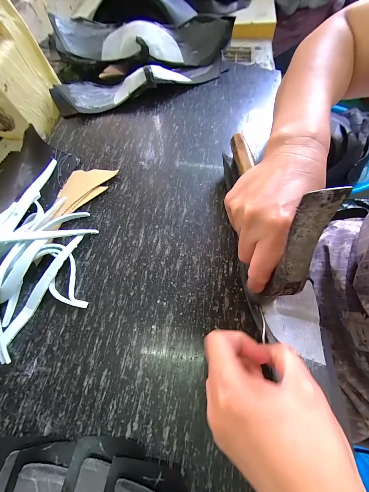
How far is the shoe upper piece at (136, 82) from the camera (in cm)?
38.5
